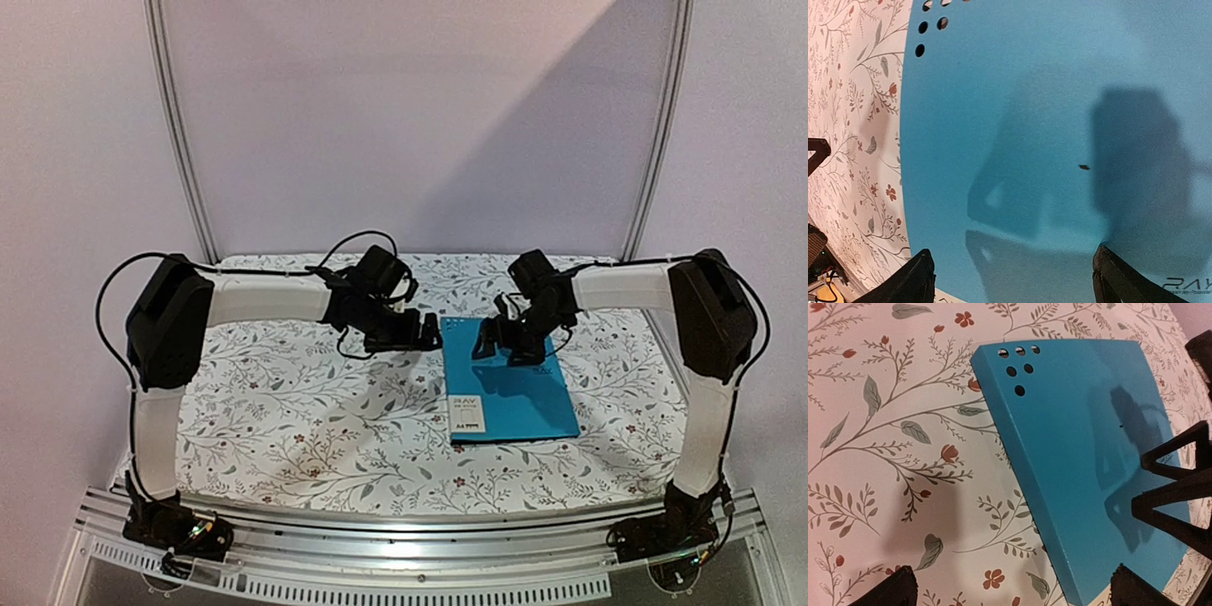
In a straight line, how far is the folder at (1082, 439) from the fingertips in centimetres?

11.8

